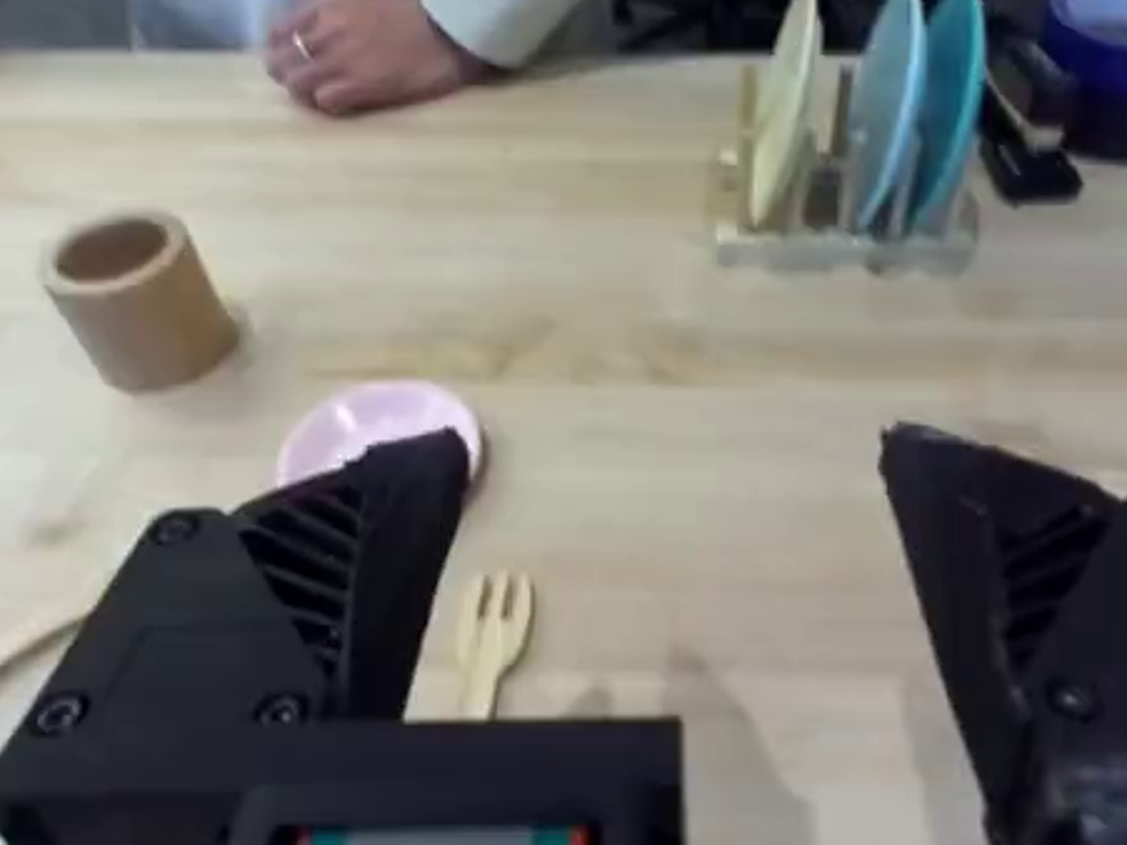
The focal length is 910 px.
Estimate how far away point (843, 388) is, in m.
0.402
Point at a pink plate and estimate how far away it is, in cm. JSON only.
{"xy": [371, 416], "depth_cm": 38.5}
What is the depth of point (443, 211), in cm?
49.9
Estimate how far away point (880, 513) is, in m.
0.356
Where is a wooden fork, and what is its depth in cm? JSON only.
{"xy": [498, 598], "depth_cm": 33.0}
